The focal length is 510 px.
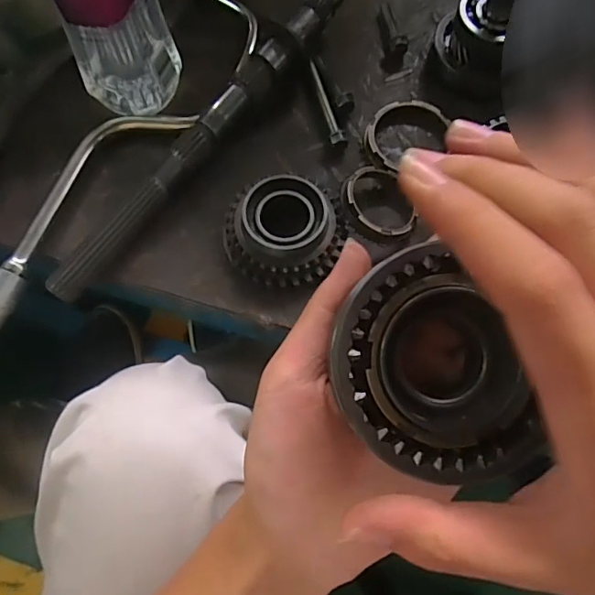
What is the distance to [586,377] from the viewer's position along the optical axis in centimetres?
11.7

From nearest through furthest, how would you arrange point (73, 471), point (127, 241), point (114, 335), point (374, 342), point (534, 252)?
1. point (534, 252)
2. point (374, 342)
3. point (73, 471)
4. point (127, 241)
5. point (114, 335)

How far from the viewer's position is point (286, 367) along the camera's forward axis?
0.191 metres

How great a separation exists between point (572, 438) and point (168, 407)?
0.666 ft

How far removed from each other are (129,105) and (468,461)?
31.6 centimetres

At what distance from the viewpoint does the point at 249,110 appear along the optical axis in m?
0.342

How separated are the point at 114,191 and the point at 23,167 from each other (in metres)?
0.068

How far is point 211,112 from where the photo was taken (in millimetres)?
333

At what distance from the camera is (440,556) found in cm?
13.2

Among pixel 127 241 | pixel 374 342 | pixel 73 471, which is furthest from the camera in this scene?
pixel 127 241

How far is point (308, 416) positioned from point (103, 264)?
190mm

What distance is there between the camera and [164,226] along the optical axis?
12.94 inches

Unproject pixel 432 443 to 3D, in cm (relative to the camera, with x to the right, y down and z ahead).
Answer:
(4.6, 5.0, 17.5)

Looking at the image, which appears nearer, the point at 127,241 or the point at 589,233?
the point at 589,233

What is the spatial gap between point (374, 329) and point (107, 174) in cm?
24.8

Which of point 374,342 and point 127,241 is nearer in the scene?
point 374,342

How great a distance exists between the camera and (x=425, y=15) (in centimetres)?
39.8

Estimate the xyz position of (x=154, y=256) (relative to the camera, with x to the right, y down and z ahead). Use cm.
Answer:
(-9.1, -2.6, 32.4)

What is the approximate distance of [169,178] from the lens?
326 millimetres

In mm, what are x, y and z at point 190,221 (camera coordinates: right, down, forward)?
(-69, -50, 332)

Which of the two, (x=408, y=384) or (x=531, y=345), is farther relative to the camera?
(x=408, y=384)

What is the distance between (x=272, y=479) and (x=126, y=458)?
10.4cm

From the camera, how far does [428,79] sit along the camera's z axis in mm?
380
